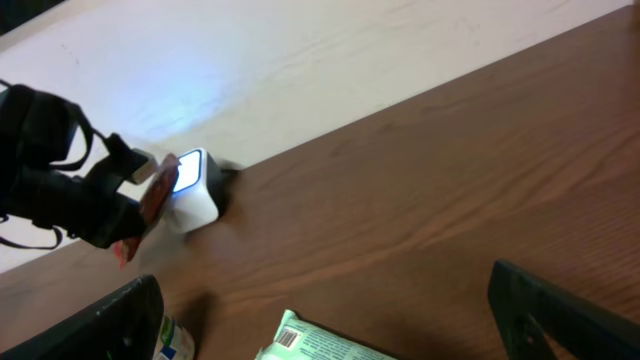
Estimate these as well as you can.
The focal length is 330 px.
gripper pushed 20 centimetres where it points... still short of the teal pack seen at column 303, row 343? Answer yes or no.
no
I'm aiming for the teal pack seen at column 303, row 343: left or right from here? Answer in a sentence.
To reach the teal pack seen at column 303, row 343, the hand has to go left.
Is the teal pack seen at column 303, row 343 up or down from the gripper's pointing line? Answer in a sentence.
In the gripper's own frame, the vertical direction toward the teal pack seen at column 303, row 343 is down.
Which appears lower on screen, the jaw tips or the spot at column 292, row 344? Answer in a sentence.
In the shot, the spot at column 292, row 344 appears lower than the jaw tips.
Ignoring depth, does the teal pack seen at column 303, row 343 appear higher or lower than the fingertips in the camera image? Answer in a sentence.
The teal pack seen at column 303, row 343 is lower in the camera image.
